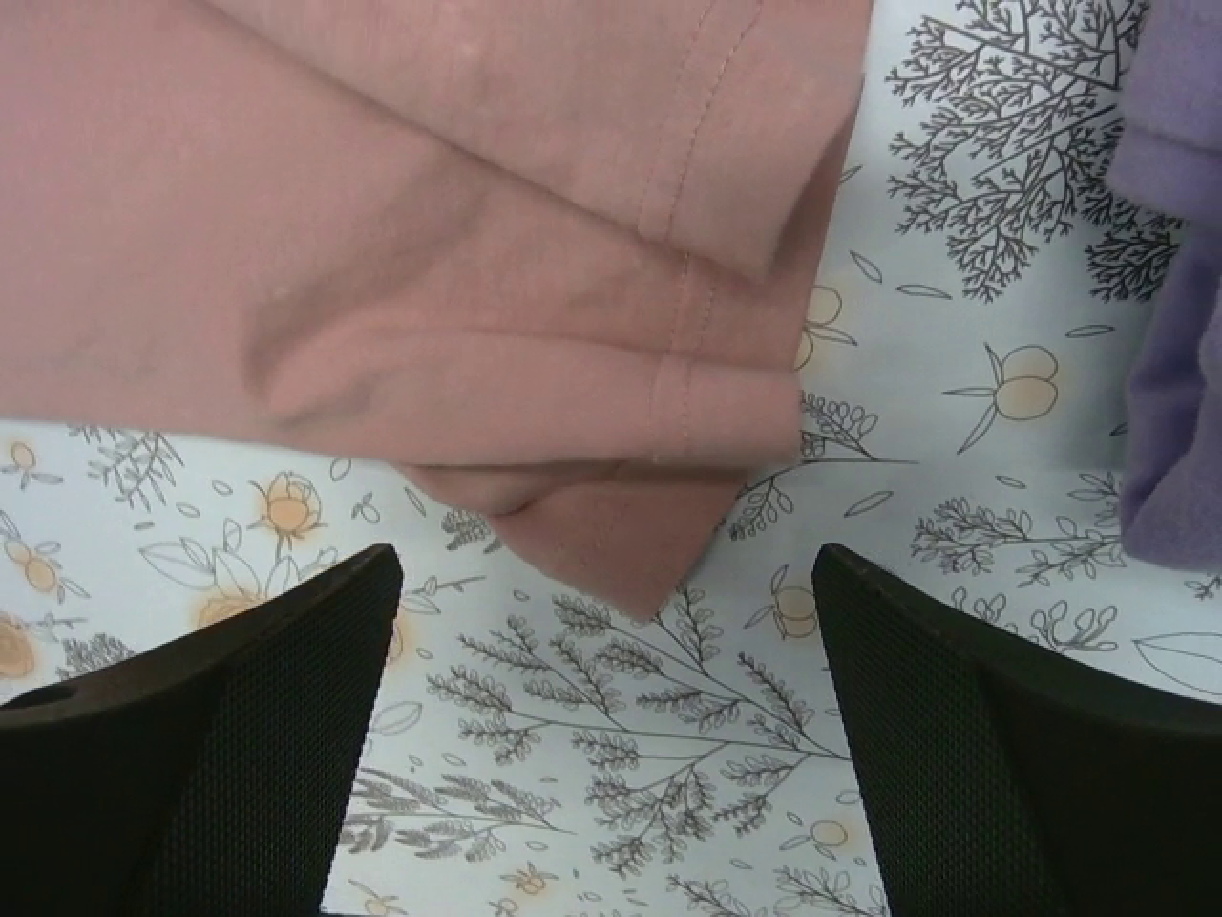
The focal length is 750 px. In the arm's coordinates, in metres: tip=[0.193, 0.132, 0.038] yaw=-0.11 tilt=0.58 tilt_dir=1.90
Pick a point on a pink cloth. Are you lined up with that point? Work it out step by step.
Pink cloth: at (489, 247)
Spot straight below the gripper: (627, 527)
Offset right in the picture ~ -0.034 m
Offset up in the picture ~ 0.058 m
Picture right, in the arm's axes = (cos(yaw), sin(yaw)) = (cos(-0.11), sin(-0.11)) = (0.994, -0.110)
Picture up, in the arm's axes = (-sin(yaw), cos(yaw)) = (0.110, 0.994)
Move = offset right * picture right + offset up * picture up = -0.034 * (0.994, -0.110) + 0.058 * (0.110, 0.994) = (-0.027, 0.061) m
New position = tip + move = (0.193, 0.132) + (-0.027, 0.061) = (0.166, 0.193) m
Distance to move = sqrt((-0.027)**2 + 0.061**2) = 0.067 m
Lined up (within 0.02 m)? 0.067 >= 0.02, so no
